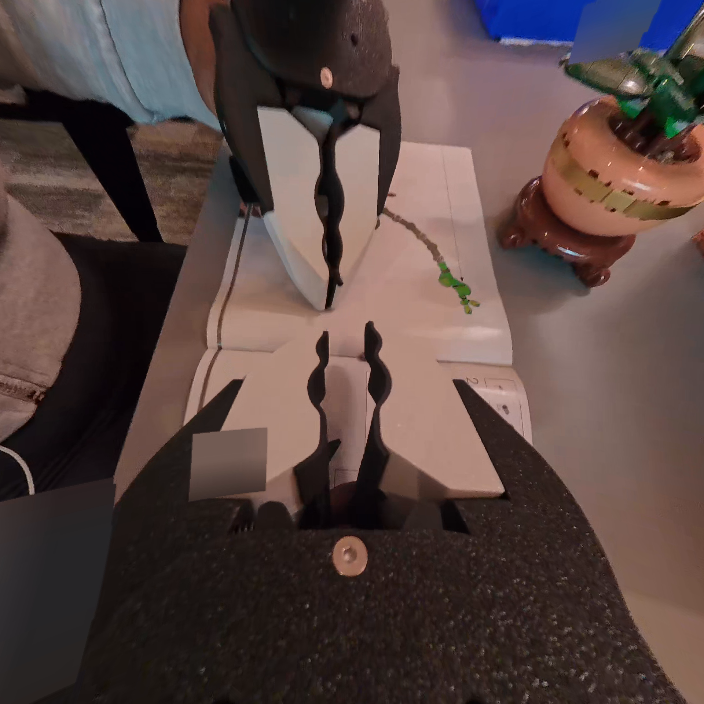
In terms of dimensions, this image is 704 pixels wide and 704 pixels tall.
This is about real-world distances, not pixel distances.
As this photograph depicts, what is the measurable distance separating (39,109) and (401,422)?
431mm

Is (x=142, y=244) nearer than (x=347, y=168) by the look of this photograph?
No

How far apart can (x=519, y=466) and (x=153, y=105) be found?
288 millimetres

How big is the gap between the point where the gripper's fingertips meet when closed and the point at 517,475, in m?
0.094

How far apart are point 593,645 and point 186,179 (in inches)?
59.63

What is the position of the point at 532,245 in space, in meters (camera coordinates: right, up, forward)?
(0.132, 0.078, 0.217)

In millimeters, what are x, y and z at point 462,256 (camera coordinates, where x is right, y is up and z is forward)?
(78, 67, 208)

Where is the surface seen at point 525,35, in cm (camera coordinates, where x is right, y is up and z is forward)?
(19.4, 35.3, 32.9)

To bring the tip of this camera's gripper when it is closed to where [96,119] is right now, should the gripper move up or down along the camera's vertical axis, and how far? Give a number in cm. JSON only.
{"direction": "up", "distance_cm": 22.2}

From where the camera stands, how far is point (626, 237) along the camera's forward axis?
0.617ft

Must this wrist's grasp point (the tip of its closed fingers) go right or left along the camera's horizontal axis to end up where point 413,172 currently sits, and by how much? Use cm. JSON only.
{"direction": "right", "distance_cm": 5.0}

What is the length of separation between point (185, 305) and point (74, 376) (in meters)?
0.139

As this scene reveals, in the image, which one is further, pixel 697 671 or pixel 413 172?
pixel 413 172

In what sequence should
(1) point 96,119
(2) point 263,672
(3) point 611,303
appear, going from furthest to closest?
(1) point 96,119 > (3) point 611,303 > (2) point 263,672

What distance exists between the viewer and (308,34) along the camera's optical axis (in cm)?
12.5

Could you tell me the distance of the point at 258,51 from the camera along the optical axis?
0.388 ft

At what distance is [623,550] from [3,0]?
1.538 ft

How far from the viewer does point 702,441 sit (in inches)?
6.57

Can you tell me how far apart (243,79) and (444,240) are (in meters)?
0.147

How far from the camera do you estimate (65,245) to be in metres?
0.289

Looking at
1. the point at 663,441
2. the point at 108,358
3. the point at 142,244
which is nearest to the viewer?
the point at 663,441

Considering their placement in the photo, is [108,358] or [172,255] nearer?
[108,358]

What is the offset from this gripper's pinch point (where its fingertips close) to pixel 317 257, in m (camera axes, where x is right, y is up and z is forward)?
(-0.016, 0.038, 0.008)

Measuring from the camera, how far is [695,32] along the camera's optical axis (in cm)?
14.7

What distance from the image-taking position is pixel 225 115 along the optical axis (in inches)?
4.74

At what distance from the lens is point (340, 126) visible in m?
0.154

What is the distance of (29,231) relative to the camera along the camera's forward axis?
0.217 metres
